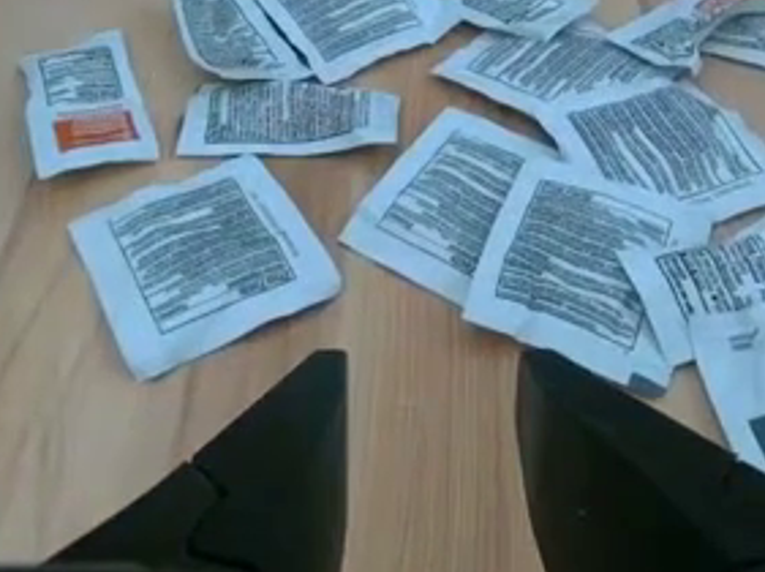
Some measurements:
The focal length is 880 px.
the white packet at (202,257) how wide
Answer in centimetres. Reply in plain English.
The real-world width of the white packet at (202,257) is close to 5.3 cm.

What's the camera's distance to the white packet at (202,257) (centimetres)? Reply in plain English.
From where the picture was taken, the white packet at (202,257) is about 21.5 cm away.

